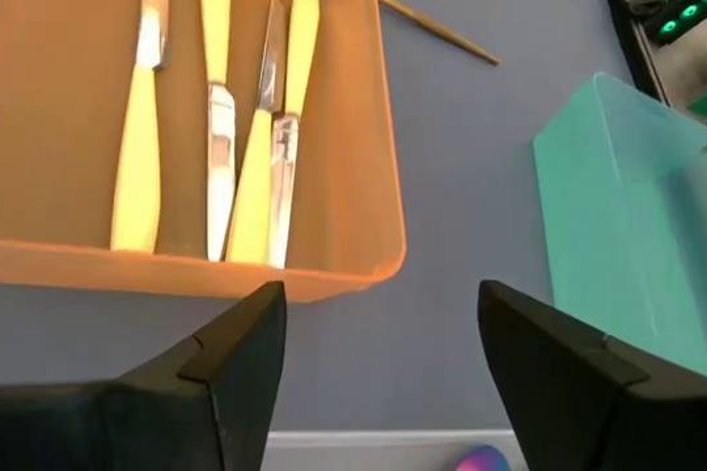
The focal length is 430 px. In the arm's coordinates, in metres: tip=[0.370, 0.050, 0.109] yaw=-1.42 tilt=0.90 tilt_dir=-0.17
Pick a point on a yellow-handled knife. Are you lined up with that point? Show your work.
Yellow-handled knife: at (134, 204)
Where the gripper would land if lowered straight down: (272, 376)
Error right in the image ≈ -0.074 m
Error up in the image ≈ 0.069 m
Image right, in the arm's axes = (cos(yaw), sin(yaw)) = (cos(-1.42), sin(-1.42)) = (0.150, -0.989)
Image up, in the arm's axes = (-sin(yaw), cos(yaw)) = (0.989, 0.150)
Move = error right × image right + error up × image up = -0.074 × (0.150, -0.989) + 0.069 × (0.989, 0.150) = (0.057, 0.084) m
New position = tip + move = (0.370, 0.050) + (0.057, 0.084) = (0.427, 0.134) m
Distance to move = √(0.057² + 0.084²) = 0.102 m
Lined up (within 0.02 m)? 0.102 ≥ 0.02, so no
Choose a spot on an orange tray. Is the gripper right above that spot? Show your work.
Orange tray: at (29, 59)
Where the gripper would land if lowered straight down: (272, 376)
Error right in the image ≈ -0.140 m
Error up in the image ≈ 0.144 m
Image right, in the arm's axes = (cos(yaw), sin(yaw)) = (cos(-1.42), sin(-1.42)) = (0.150, -0.989)
Image up, in the arm's axes = (-sin(yaw), cos(yaw)) = (0.989, 0.150)
Move = error right × image right + error up × image up = -0.140 × (0.150, -0.989) + 0.144 × (0.989, 0.150) = (0.121, 0.160) m
New position = tip + move = (0.370, 0.050) + (0.121, 0.160) = (0.491, 0.210) m
Distance to move = √(0.121² + 0.160²) = 0.201 m
Lined up (within 0.02 m)? 0.201 ≥ 0.02, so no
